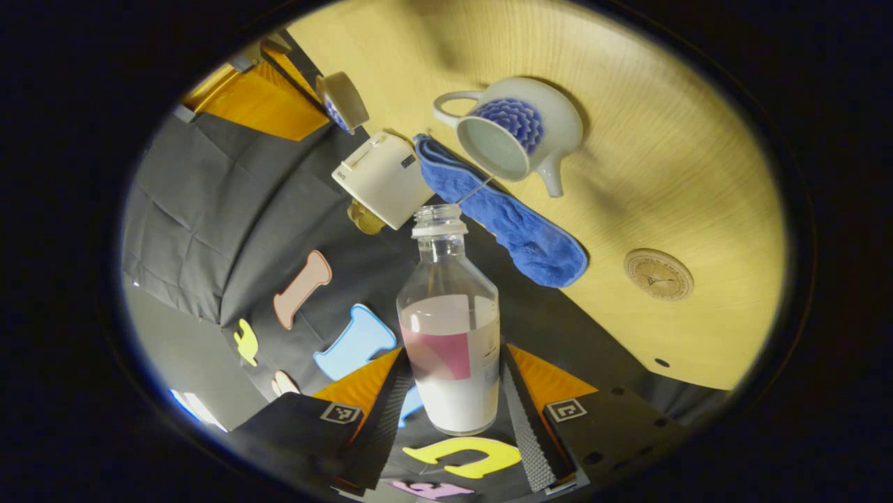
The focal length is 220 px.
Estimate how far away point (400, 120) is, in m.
0.321
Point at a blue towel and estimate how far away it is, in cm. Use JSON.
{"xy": [547, 252], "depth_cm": 31.6}
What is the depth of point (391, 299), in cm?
54.8
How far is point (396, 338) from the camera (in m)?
0.526
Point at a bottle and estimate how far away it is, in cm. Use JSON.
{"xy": [448, 297], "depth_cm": 10.3}
